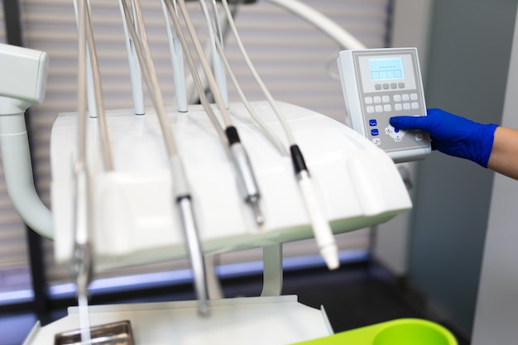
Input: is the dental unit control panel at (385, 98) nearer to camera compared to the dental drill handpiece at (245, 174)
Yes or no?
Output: no
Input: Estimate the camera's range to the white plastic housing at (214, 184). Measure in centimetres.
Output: approx. 87.1cm
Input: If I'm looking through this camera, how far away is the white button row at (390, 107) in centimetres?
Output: approx. 116.8cm
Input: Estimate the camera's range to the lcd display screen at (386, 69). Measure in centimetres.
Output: approx. 117.6cm
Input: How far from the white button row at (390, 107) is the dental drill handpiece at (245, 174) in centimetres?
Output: approx. 40.5cm
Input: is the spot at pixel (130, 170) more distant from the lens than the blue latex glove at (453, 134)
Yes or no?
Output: no
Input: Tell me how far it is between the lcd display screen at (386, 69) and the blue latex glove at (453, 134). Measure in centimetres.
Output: approx. 24.9cm
